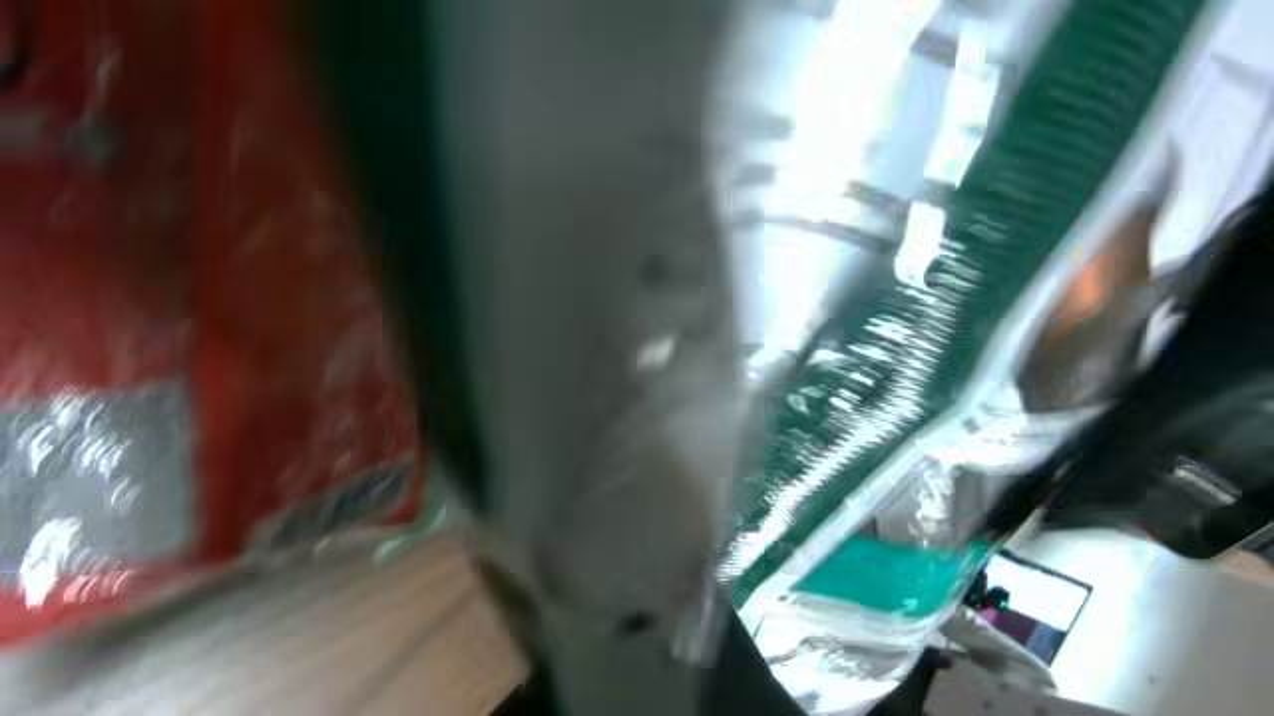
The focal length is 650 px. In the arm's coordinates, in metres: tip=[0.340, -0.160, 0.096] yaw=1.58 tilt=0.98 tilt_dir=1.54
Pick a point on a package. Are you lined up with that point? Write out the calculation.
Package: pixel (210, 428)
Going straight down, the gripper lands at: (334, 423)
Offset right in the picture ≈ -0.022 m
Offset up in the picture ≈ 0.012 m
Picture right, in the arm's axes = (cos(yaw), sin(yaw)) = (cos(1.58), sin(1.58)) = (-0.009, 1.000)
Picture up, in the arm's axes = (-sin(yaw), cos(yaw)) = (-1.000, -0.009)
Move = offset right × picture right + offset up × picture up = -0.022 × (-0.009, 1.000) + 0.012 × (-1.000, -0.009) = (-0.012, -0.022) m
Goal = tip + move = (0.340, -0.160) + (-0.012, -0.022) = (0.328, -0.182) m
Length of the move = √((-0.012)² + (-0.022)²) = 0.025 m
Lined up (within 0.02 m)? 0.025 ≥ 0.02, so no
